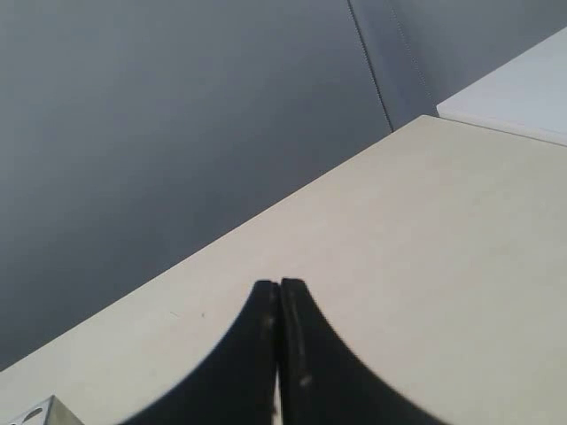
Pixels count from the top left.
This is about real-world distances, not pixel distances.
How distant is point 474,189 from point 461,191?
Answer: about 14mm
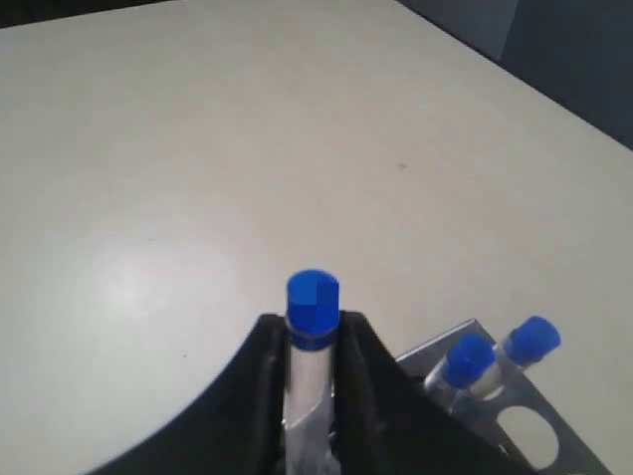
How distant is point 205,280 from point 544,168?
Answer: about 293mm
